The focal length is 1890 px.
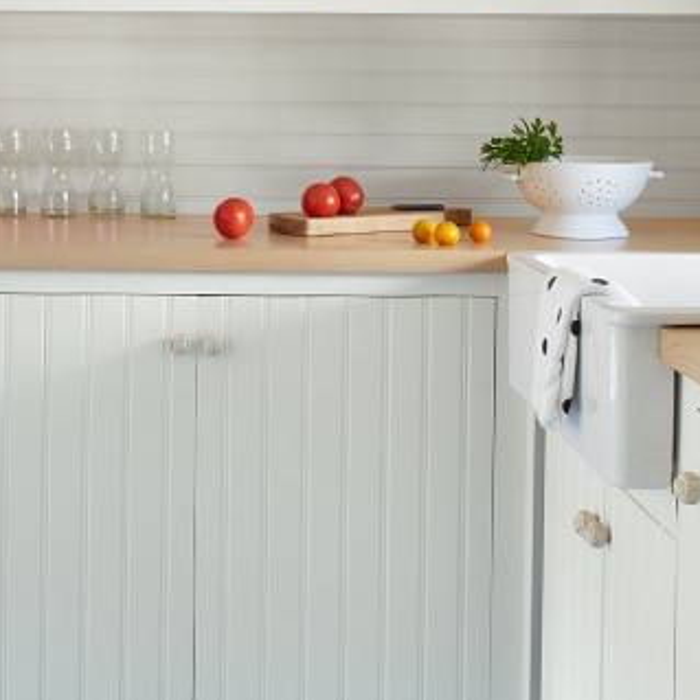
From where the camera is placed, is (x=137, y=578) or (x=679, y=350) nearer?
(x=679, y=350)

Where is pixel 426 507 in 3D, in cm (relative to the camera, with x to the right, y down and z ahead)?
(13, 26, 313)

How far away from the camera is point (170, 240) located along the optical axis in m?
3.18

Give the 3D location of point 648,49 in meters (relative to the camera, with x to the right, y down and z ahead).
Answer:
(0.59, -0.59, 3.78)

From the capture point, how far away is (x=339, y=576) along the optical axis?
10.3 ft

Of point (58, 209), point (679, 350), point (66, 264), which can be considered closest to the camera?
point (679, 350)

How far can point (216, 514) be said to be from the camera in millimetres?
3107

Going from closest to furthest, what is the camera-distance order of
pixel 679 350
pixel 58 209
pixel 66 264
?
pixel 679 350
pixel 66 264
pixel 58 209

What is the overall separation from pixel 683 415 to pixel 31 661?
1.39 metres

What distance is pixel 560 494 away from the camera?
2823 mm

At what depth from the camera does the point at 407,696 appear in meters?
3.16

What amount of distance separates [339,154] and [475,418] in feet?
2.73

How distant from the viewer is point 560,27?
3758mm

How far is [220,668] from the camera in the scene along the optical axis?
10.3 feet

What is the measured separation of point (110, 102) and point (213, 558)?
106 centimetres

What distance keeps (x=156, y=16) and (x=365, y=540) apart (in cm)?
120

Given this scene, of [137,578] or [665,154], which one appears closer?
[137,578]

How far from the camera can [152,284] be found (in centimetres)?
305

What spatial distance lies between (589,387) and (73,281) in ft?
3.47

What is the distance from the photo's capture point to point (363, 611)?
3143 mm

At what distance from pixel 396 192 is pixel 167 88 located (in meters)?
0.49

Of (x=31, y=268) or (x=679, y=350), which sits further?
(x=31, y=268)

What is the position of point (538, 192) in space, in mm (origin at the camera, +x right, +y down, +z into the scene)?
(330, -277, 3347)
